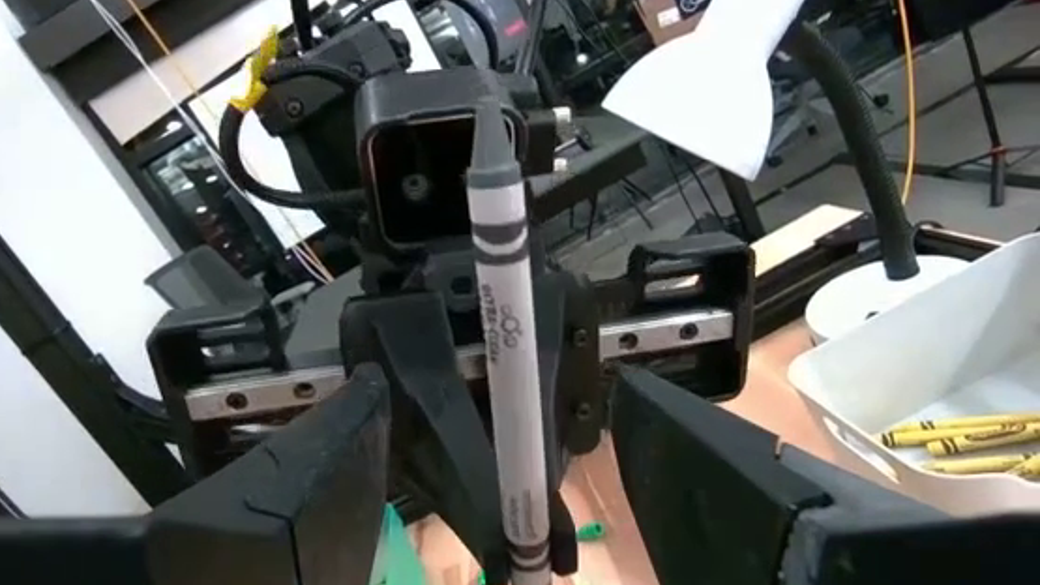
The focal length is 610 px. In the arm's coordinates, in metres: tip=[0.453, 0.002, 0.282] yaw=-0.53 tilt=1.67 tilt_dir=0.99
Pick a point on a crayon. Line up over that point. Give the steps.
Crayon: pixel (947, 447)
Going straight down, the gripper lands at: (546, 452)
Offset right in the picture ~ 0.189 m
Offset up in the picture ~ 0.230 m
Picture right, in the arm's axes = (cos(yaw), sin(yaw)) = (cos(-0.53), sin(-0.53)) = (0.863, -0.506)
Picture up, in the arm's axes = (-sin(yaw), cos(yaw)) = (0.506, 0.863)
Move = offset right * picture right + offset up * picture up = 0.189 * (0.863, -0.506) + 0.230 * (0.506, 0.863) = (0.279, 0.103) m
Target = tip + move = (0.453, 0.002) + (0.279, 0.103) = (0.732, 0.105) m
Distance to move = sqrt(0.279**2 + 0.103**2) = 0.297 m
Lined up to begin with (within 0.02 m)? 0.297 >= 0.02, so no
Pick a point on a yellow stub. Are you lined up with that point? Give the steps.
Yellow stub: pixel (238, 100)
Going straight down, the gripper lands at: (546, 452)
Offset right in the picture ~ -0.053 m
Offset up in the picture ~ 0.140 m
Picture right, in the arm's axes = (cos(yaw), sin(yaw)) = (cos(-0.53), sin(-0.53)) = (0.863, -0.506)
Picture up, in the arm's axes = (-sin(yaw), cos(yaw)) = (0.506, 0.863)
Move = offset right * picture right + offset up * picture up = -0.053 * (0.863, -0.506) + 0.140 * (0.506, 0.863) = (0.025, 0.148) m
Target = tip + move = (0.453, 0.002) + (0.025, 0.148) = (0.478, 0.150) m
Distance to move = sqrt(0.025**2 + 0.148**2) = 0.150 m
Lined up (within 0.02 m)? 0.150 >= 0.02, so no
